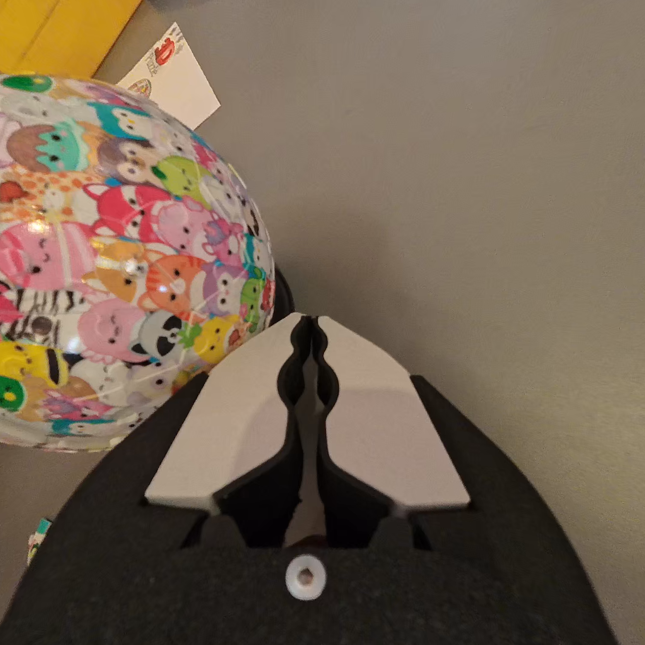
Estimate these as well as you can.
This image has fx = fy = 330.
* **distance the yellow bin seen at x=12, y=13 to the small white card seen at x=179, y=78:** 164 mm
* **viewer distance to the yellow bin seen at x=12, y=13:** 304 mm
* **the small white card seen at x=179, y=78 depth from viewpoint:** 296 mm
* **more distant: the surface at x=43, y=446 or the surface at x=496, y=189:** The surface at x=496, y=189
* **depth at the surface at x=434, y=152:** 172 mm
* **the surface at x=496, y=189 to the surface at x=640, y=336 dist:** 79 mm
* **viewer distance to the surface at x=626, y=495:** 104 mm
